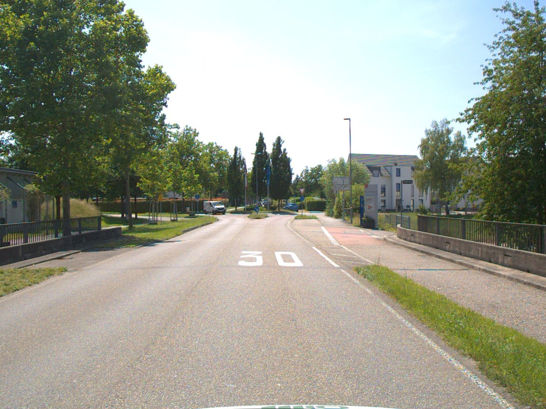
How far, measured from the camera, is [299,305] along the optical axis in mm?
8171

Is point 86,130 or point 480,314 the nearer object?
point 480,314

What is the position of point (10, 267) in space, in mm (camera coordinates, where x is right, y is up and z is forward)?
(-5944, -1365, 12509)

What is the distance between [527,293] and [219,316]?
18.3 ft

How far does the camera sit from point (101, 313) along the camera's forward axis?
7.70 metres

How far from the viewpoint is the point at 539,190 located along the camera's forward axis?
19.9 m

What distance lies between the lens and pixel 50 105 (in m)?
23.6

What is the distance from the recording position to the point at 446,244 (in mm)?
16865

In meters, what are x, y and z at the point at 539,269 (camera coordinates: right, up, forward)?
(5.44, -1.26, 11.22)

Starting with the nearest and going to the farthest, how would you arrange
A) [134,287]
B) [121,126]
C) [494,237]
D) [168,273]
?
[134,287] < [168,273] < [494,237] < [121,126]

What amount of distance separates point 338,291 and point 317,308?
1454 mm

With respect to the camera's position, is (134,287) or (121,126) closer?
(134,287)

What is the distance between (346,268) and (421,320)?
5760mm

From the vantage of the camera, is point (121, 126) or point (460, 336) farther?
point (121, 126)

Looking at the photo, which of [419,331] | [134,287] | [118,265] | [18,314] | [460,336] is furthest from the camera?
[118,265]

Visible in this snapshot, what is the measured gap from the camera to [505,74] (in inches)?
833

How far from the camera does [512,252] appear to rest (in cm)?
1244

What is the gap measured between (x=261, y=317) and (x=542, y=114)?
15.6 metres

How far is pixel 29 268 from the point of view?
40.3 ft

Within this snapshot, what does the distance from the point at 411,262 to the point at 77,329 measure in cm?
983

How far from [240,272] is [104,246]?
9.64 m

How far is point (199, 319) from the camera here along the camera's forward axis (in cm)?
707

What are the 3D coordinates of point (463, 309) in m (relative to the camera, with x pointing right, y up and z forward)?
(2.76, -1.45, 7.99)
